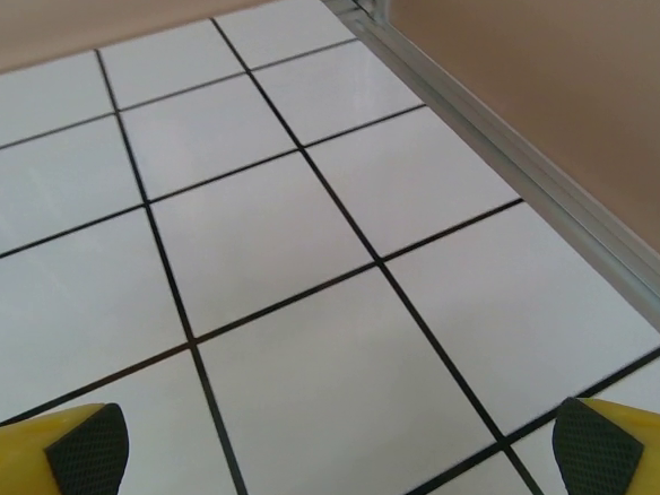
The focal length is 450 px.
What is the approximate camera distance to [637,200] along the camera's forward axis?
24.6cm

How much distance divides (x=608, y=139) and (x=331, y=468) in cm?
23.6

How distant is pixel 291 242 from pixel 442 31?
239mm

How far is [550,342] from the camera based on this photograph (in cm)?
20.2

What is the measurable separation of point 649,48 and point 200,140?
0.259 m

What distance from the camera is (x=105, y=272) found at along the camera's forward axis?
236mm

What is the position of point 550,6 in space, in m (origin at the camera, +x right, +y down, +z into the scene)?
(0.132, -0.144, 0.269)

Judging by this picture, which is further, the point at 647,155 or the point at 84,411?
the point at 647,155

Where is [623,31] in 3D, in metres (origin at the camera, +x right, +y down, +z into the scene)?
(0.154, -0.114, 0.235)

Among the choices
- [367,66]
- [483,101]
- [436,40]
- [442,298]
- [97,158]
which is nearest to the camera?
[442,298]

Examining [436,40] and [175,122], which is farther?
[436,40]

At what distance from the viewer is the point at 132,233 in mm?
252

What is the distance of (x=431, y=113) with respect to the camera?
0.307m

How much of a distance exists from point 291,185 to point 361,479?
0.165 metres

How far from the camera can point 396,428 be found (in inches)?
7.14

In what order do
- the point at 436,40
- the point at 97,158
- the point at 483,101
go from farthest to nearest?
the point at 436,40 → the point at 483,101 → the point at 97,158

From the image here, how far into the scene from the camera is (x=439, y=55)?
363mm

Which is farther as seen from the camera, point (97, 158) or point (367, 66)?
point (367, 66)

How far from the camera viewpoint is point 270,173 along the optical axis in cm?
27.7

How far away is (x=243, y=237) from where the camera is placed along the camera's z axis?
9.69 inches

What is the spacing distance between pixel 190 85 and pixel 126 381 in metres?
0.230

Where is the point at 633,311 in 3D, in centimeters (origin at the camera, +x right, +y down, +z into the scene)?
(14.5, 3.0, 21.0)

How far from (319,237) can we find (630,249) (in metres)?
0.163
